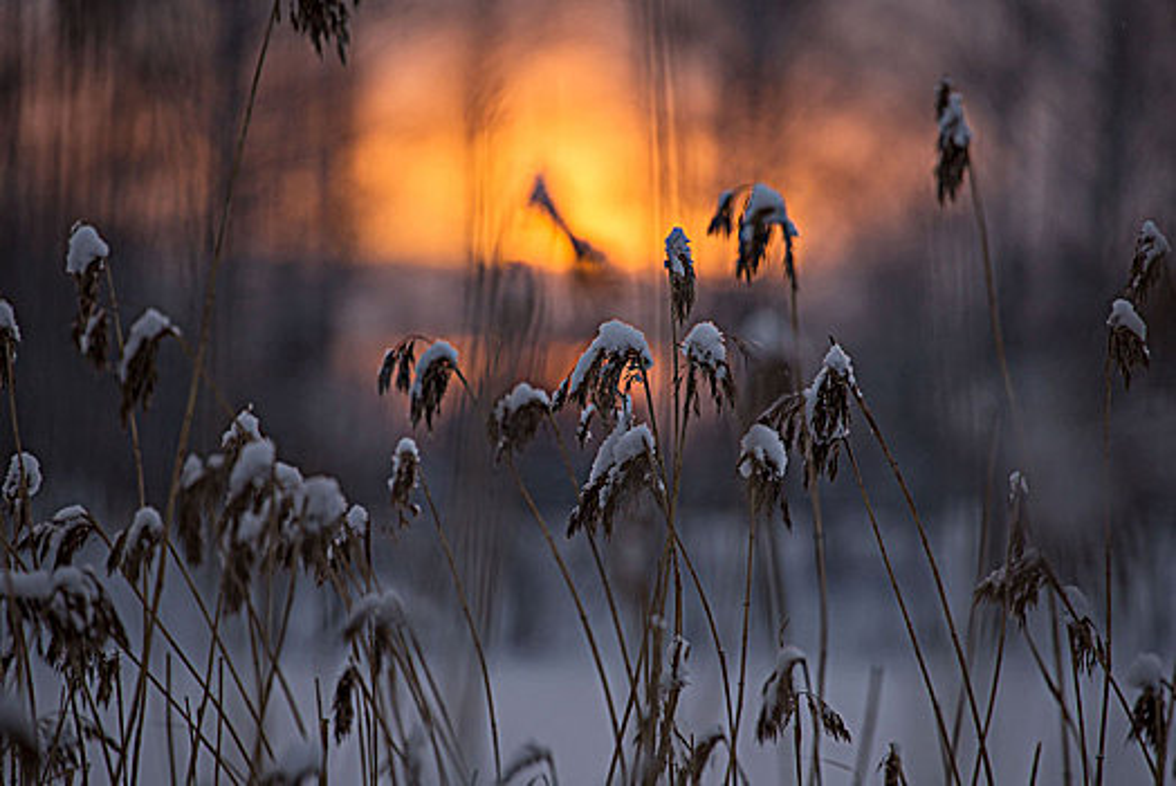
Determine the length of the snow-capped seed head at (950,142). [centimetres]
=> around 13.0 cm
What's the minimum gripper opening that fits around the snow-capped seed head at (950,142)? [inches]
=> I'd say 1.4 in.
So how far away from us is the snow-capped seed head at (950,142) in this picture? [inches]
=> 62.4 in, roughly.
